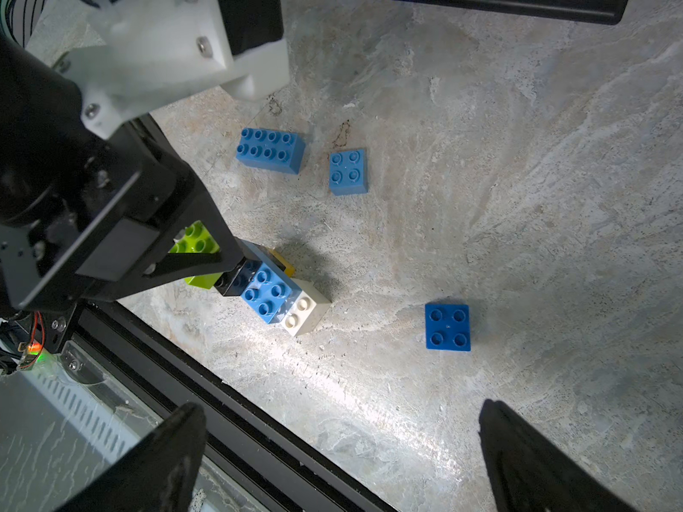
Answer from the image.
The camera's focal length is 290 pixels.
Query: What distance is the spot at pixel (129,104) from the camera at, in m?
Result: 0.108 m
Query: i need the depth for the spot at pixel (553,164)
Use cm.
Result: 23.0 cm
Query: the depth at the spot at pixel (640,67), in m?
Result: 0.222 m
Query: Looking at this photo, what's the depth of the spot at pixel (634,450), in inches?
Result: 7.9 in
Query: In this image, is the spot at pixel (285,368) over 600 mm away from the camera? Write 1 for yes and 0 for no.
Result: 0
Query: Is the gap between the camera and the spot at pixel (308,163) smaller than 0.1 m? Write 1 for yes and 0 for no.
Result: 0
